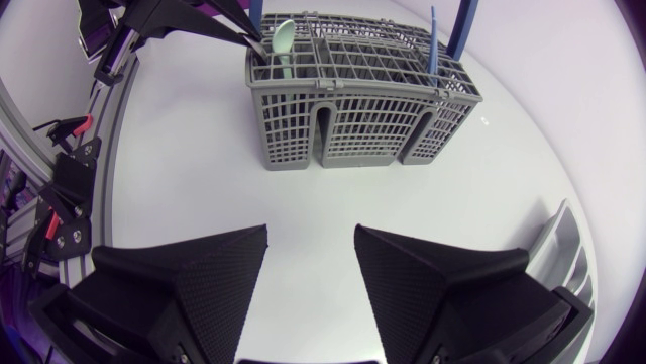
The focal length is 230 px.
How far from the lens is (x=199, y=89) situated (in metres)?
0.32

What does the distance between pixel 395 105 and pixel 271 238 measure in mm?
166

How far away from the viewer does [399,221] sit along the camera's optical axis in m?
0.23

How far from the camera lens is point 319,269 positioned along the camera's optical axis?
0.20m

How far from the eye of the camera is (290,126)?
0.19 m

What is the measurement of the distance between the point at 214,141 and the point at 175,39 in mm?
389

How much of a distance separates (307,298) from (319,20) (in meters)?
0.28

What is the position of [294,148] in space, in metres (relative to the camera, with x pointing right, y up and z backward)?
(-0.019, 0.022, -0.221)

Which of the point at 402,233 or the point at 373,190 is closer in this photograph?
the point at 402,233

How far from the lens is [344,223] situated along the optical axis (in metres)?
0.23

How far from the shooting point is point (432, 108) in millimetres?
182

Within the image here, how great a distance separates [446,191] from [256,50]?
10.26 inches

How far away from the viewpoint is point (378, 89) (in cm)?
16.0

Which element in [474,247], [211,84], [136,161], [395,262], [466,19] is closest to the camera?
[395,262]

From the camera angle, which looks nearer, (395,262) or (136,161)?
(395,262)

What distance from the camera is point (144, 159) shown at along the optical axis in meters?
0.24

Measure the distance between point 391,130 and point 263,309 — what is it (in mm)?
204

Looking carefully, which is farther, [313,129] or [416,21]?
[416,21]

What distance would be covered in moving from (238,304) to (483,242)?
283mm

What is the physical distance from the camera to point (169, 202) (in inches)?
8.60

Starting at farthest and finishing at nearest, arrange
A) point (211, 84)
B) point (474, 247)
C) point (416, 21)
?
point (416, 21) → point (211, 84) → point (474, 247)

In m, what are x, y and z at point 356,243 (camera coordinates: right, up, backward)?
(0.023, -0.039, -0.116)

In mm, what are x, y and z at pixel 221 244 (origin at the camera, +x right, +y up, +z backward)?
(-31, -25, -71)
